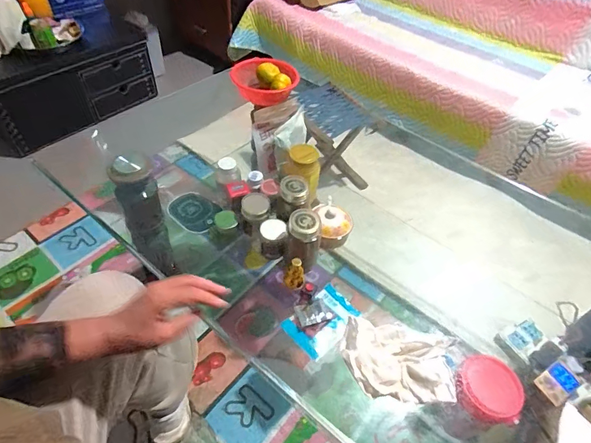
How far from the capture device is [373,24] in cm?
156.6

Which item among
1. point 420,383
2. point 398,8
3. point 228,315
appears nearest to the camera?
point 420,383

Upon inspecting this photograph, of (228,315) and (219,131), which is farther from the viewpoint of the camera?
(219,131)

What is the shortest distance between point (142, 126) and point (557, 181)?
1.601 m

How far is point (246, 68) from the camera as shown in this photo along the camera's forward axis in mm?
998

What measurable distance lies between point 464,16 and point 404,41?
310 millimetres

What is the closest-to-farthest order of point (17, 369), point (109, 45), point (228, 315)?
point (17, 369) → point (228, 315) → point (109, 45)

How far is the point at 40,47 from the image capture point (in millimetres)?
1358

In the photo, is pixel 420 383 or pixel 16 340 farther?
pixel 420 383

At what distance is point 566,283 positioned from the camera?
4.068ft

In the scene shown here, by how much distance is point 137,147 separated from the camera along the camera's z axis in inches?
66.90

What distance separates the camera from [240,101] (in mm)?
1652

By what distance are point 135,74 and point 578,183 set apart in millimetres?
1652

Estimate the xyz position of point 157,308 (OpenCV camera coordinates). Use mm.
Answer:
(-175, 110, 484)

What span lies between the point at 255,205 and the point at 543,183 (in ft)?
3.296

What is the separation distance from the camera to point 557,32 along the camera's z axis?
1.414m

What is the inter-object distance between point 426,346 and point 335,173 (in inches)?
35.06

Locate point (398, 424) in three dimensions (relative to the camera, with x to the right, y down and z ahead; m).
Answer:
(0.235, 0.462, 0.868)

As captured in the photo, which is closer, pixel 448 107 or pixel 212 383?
pixel 212 383

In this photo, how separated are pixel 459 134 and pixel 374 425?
3.390ft

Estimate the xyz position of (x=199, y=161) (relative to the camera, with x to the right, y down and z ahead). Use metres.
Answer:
(-0.372, -0.231, 1.481)

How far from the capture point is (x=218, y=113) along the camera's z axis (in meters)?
1.675

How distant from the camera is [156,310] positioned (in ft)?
1.584
